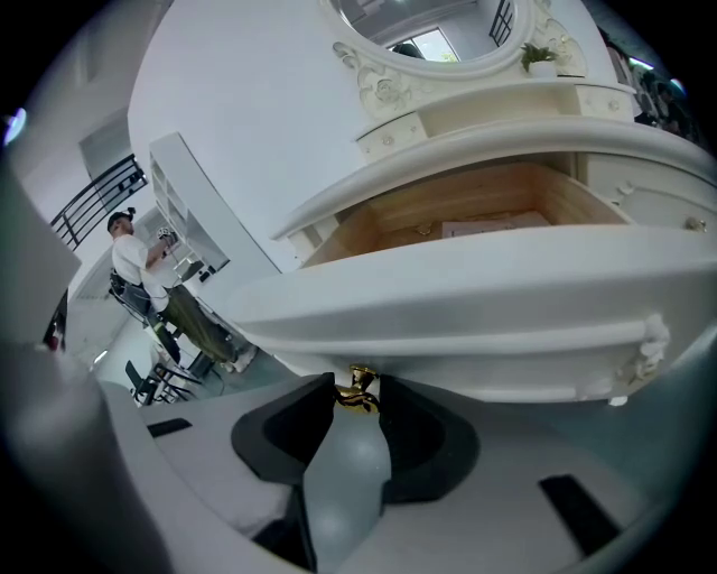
pixel x=241, y=361 depth from viewpoint: 1.205 meters
dist the small gold handle at x=359, y=378 to pixel x=258, y=182: 1.055 meters
the small gold handle at x=359, y=378 camera range: 0.100 meters
closer to viewer pixel x=433, y=351 vs pixel x=258, y=182: Pixel x=433, y=351
